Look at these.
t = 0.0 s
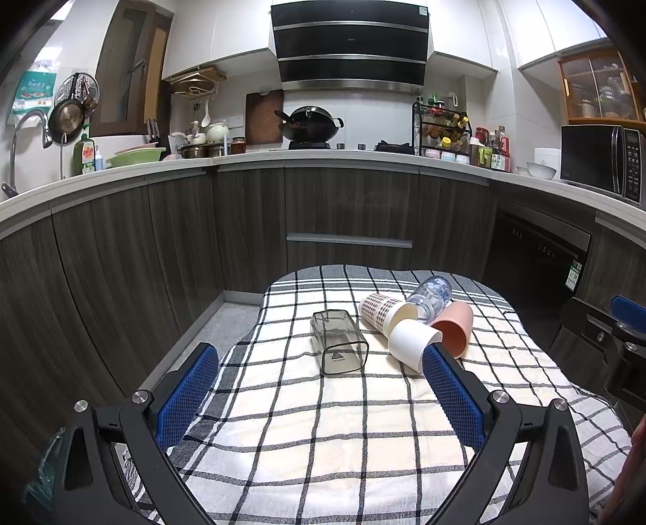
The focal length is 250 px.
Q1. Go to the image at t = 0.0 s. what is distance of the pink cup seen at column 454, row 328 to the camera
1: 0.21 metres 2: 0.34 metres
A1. 2

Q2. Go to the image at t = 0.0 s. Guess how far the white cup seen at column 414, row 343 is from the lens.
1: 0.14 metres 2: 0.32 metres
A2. 2

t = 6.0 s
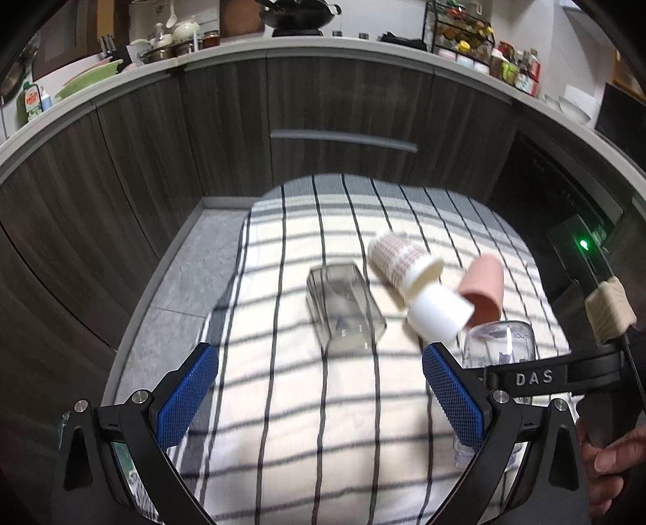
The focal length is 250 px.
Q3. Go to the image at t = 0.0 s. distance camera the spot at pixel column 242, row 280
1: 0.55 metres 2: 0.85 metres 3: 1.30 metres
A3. 3

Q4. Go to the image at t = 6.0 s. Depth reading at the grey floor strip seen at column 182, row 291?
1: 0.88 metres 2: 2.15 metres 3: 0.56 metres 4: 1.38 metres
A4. 1

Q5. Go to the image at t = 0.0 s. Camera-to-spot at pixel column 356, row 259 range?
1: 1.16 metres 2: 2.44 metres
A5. 1

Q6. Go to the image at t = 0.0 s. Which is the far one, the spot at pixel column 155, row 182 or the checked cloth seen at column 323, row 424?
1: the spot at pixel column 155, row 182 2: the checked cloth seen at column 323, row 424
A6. 1

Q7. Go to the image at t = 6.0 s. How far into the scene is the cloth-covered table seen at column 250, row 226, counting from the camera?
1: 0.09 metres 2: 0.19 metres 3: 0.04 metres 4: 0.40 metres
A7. 4

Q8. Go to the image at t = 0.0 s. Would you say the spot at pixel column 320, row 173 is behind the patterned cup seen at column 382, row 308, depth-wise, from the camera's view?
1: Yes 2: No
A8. 1

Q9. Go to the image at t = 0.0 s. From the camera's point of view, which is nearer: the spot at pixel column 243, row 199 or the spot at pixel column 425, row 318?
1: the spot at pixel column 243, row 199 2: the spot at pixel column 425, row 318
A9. 2

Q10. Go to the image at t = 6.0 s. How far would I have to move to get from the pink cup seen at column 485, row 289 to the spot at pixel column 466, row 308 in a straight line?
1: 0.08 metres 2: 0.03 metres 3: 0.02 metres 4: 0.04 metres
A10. 4

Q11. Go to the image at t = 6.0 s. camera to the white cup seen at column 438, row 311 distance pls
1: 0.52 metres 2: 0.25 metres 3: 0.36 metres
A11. 2

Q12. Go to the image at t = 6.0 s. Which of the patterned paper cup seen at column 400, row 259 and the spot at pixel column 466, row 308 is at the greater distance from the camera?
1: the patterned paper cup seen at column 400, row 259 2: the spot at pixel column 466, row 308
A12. 1

